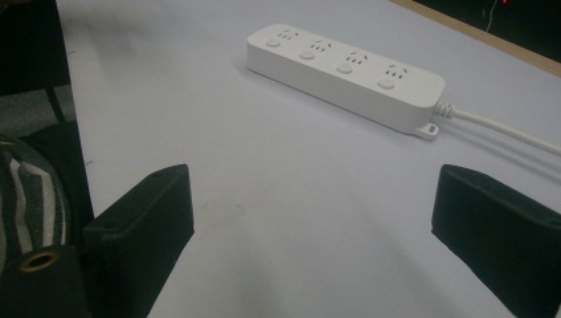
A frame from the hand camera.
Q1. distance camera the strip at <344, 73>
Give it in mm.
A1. 269 millimetres

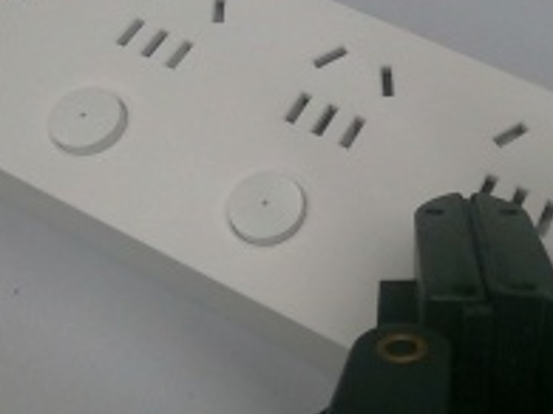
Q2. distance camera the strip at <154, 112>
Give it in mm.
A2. 131 millimetres

